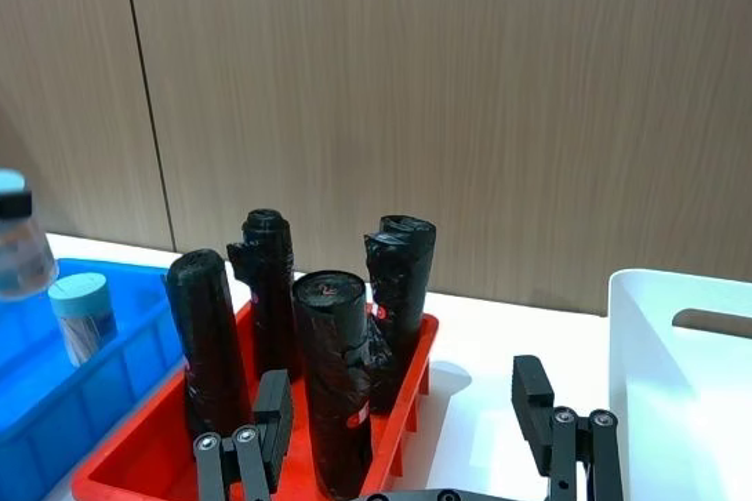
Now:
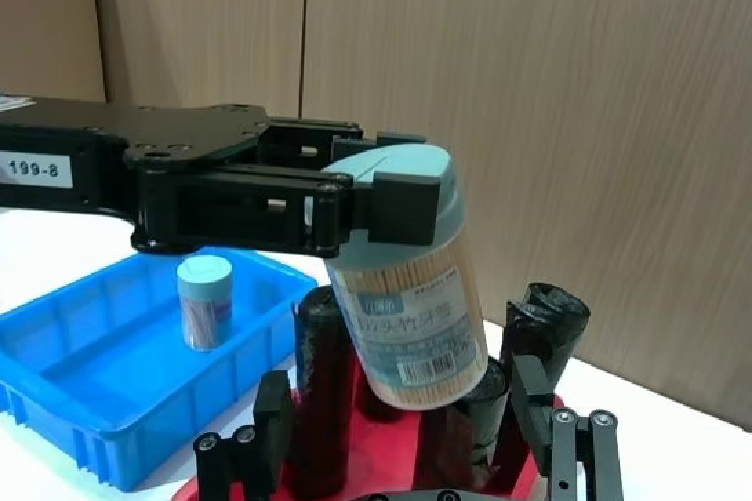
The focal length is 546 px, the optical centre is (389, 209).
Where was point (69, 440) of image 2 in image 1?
out of view
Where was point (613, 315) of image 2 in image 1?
[476, 247]
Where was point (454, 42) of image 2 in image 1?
[285, 31]
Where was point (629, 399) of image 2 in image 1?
[503, 316]
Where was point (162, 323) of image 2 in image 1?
[43, 354]
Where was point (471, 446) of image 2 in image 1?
[342, 347]
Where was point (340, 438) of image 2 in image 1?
[236, 393]
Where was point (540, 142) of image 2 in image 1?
[379, 107]
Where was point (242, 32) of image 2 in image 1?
[79, 59]
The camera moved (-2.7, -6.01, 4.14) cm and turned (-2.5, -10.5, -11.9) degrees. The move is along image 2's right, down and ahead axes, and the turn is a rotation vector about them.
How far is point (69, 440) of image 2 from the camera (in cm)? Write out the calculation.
In image 1: out of view, so can't triangulate
Depth by eye ≈ 39.0 cm
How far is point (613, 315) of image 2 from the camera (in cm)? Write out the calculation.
In image 1: (476, 247)
Lens distortion: small
Corrected for the turn = (476, 247) rotated by (2.5, 10.5, 11.9) degrees = (574, 253)
Parallax in y = 253 − 315 = -62 px
Pixels from centre = 253 − 209 = 44 px
Depth = (focal length × move down − pixels from centre × move ahead) ÷ parallax = (546 × (-6.01) − 44 × 4.14) ÷ (-62) = (-3281.46 − 182.16) ÷ (-62) = -3463.62 ÷ (-62) = 55.9 cm
